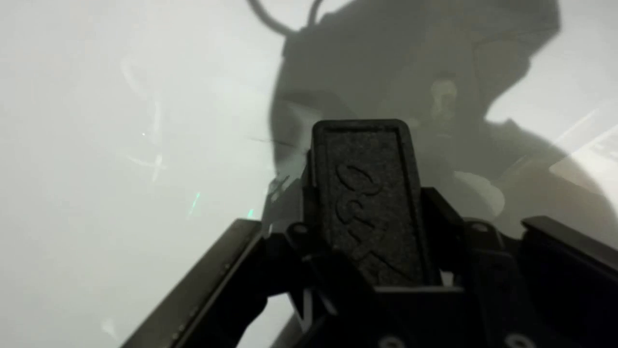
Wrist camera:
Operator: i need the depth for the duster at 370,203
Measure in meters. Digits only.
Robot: 0.15
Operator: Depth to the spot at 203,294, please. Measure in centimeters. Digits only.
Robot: 9
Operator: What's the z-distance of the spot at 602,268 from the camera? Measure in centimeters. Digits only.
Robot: 10
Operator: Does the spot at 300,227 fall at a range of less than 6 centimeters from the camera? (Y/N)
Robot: N.
